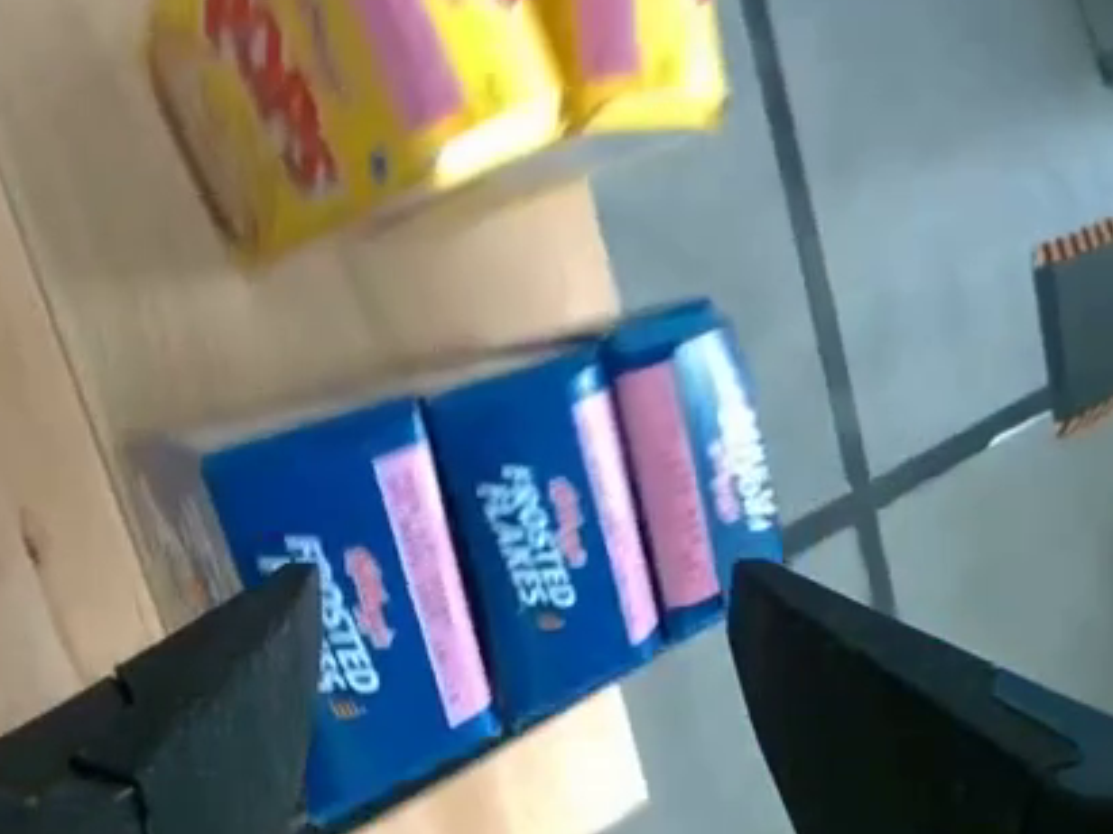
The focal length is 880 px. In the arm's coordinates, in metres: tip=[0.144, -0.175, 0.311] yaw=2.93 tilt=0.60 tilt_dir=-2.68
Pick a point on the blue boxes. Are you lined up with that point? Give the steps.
Blue boxes: at (515, 567)
Spot straight below the gripper: (357, 544)
Offset right in the image ≈ 0.034 m
Offset up in the image ≈ -0.007 m
Image right, in the arm's axes = (cos(yaw), sin(yaw)) = (cos(2.93), sin(2.93)) = (-0.978, 0.210)
Image up, in the arm's axes = (-sin(yaw), cos(yaw)) = (-0.210, -0.978)
Move = offset right × image right + offset up × image up = 0.034 × (-0.978, 0.210) + (-0.007) × (-0.210, -0.978) = (-0.032, 0.014) m
Goal = tip + move = (0.144, -0.175) + (-0.032, 0.014) = (0.112, -0.161) m
Length of the move = √((-0.032)² + 0.014²) = 0.035 m
Lined up (within 0.02 m)? 0.035 ≥ 0.02, so no
